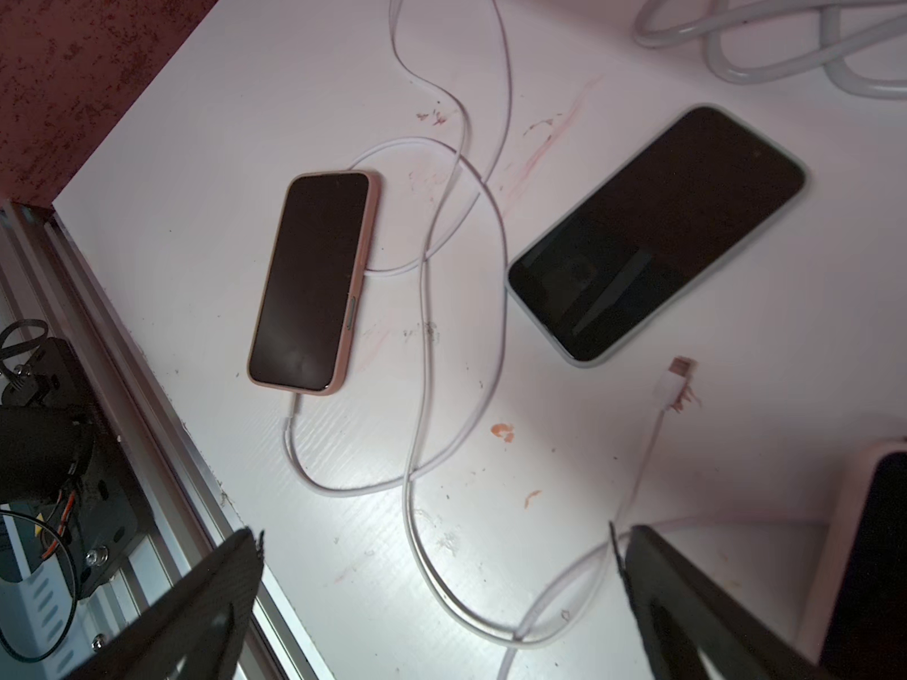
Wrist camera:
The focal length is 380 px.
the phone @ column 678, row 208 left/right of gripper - right
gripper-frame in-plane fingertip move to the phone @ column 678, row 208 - right by 13.0 centimeters, up by 5.1 centimeters
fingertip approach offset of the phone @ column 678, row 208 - 15.1 centimeters
